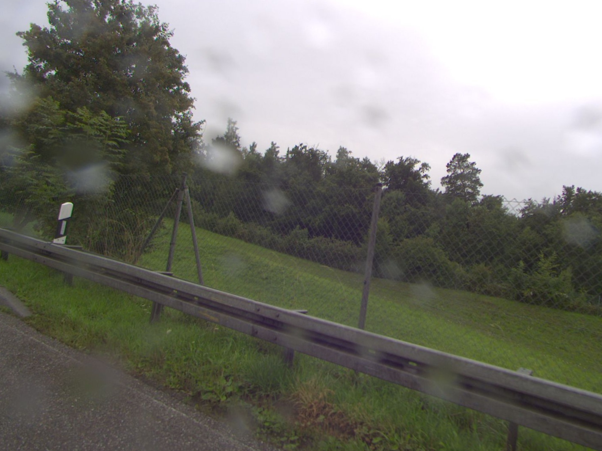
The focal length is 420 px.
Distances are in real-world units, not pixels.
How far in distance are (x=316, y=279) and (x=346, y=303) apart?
6.78m

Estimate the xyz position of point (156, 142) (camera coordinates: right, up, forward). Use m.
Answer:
(-5.33, 3.00, 16.30)

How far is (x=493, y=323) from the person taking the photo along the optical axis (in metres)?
33.9

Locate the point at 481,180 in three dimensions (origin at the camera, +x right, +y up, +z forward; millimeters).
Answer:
(30503, 7390, 68058)

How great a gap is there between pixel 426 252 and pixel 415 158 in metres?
39.3

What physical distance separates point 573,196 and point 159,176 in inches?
3165

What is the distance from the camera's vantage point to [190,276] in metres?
43.5

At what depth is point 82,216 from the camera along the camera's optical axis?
20.8 feet

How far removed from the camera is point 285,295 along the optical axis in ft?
120

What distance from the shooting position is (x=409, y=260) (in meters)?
42.3

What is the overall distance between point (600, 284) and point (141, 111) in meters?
53.5

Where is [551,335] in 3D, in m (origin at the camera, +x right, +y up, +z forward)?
(19.98, -8.50, 31.44)

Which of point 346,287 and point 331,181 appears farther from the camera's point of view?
point 331,181

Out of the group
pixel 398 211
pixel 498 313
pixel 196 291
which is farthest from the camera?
pixel 398 211

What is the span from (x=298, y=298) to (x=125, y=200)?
20257 mm

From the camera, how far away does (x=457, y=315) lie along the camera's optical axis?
35440mm

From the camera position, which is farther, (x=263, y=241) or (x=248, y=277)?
(x=263, y=241)

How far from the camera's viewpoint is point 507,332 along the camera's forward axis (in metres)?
32.2

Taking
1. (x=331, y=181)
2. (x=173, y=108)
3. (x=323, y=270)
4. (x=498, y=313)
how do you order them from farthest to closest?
(x=331, y=181)
(x=323, y=270)
(x=498, y=313)
(x=173, y=108)

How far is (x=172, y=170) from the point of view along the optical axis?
17828mm

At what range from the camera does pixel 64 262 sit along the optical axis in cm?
591

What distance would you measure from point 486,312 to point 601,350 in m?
9.04

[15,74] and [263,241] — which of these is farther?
[263,241]
